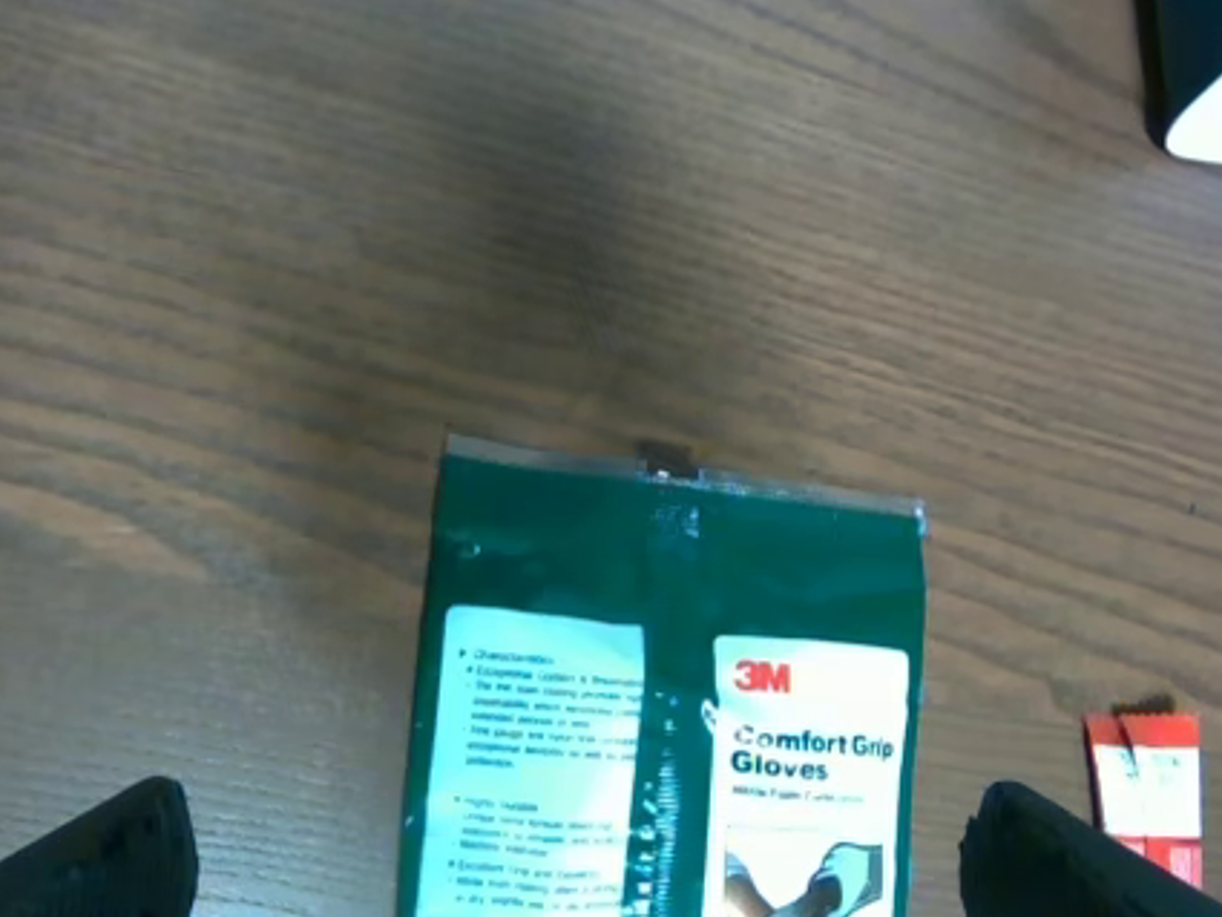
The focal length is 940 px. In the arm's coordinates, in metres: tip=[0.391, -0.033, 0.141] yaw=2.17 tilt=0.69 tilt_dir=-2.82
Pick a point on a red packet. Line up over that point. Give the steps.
Red packet: pixel (1145, 745)
Going straight down, the gripper lands at: (438, 755)
Gap right in the picture ~ 0.207 m
Gap up in the picture ~ 0.002 m
Picture right, in the arm's axes = (cos(yaw), sin(yaw)) = (cos(2.17), sin(2.17)) = (-0.564, 0.826)
Picture up, in the arm's axes = (-sin(yaw), cos(yaw)) = (-0.826, -0.564)
Move = gap right * picture right + gap up * picture up = 0.207 * (-0.564, 0.826) + 0.002 * (-0.826, -0.564) = (-0.118, 0.170) m
New position = tip + move = (0.391, -0.033) + (-0.118, 0.170) = (0.273, 0.137) m
Distance to move = sqrt((-0.118)**2 + 0.170**2) = 0.207 m
Lined up before moving (within 0.02 m)? 0.207 >= 0.02, so no
